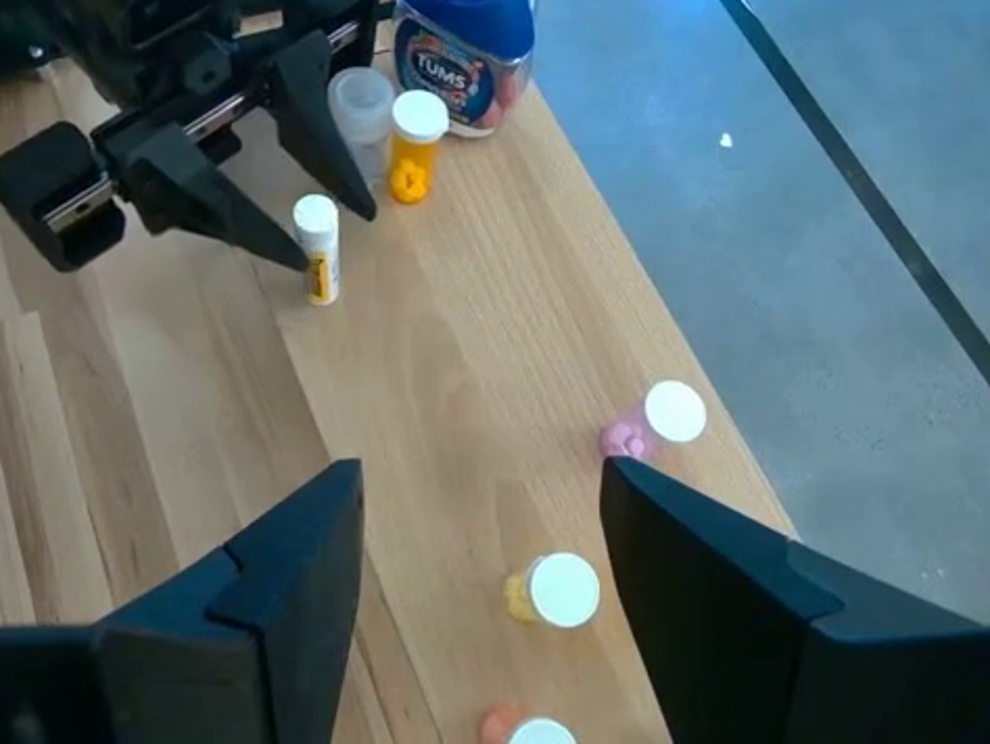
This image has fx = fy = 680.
**If the image were wrongly displayed as its mirror image, which way would one look from the blue-topped bottle at [464, 47] to find the pale translucent cap at [673, 406], left or right?
Options: left | right**
left

**Hit the pale translucent cap at [673, 406] sideways toward the nearest side edge of the frame. Which way is that, left or right?
Options: left | right**
right

**To push the white bottle at [316, 210] toward the gripper, which side of it should your hand go on, right or left, as seen from the camera?
Options: right | left**
left

